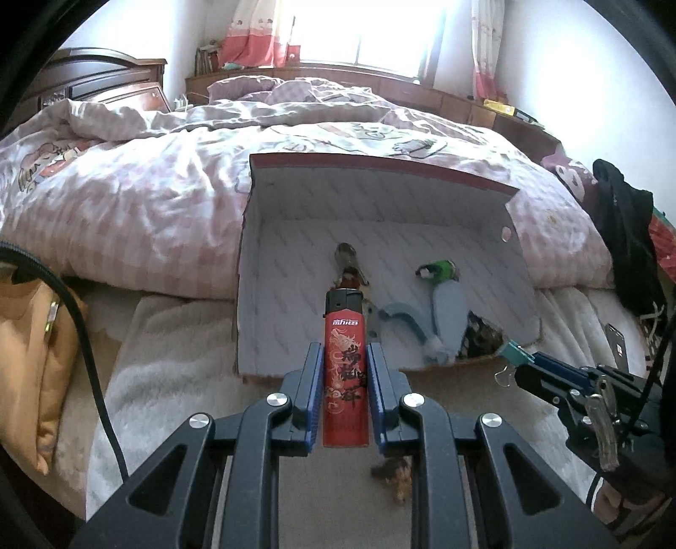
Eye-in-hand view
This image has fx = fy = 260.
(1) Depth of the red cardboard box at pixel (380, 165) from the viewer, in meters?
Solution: 0.206 m
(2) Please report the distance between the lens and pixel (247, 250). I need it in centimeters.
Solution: 20.6 cm
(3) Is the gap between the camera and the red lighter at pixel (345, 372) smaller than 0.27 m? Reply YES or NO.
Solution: YES
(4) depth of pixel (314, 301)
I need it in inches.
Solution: 9.2 in
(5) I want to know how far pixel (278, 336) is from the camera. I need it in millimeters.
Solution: 217 mm
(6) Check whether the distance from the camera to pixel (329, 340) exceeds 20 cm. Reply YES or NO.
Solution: NO
